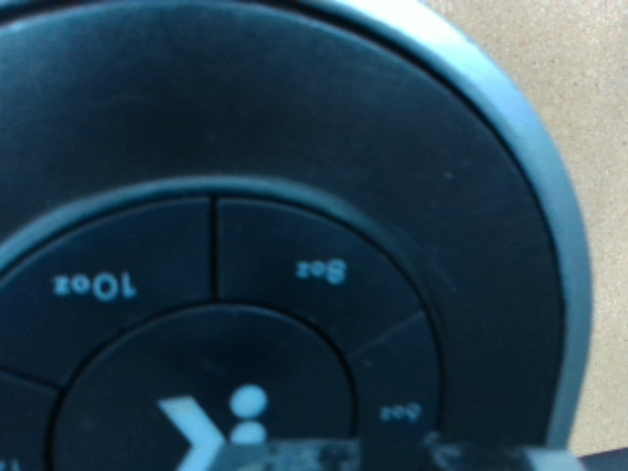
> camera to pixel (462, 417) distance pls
3.6in
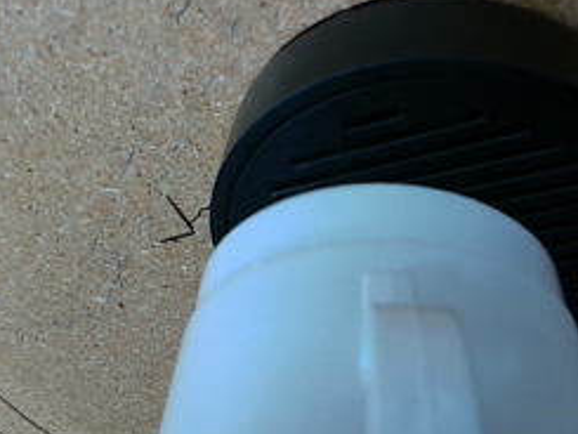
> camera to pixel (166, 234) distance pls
9.7in
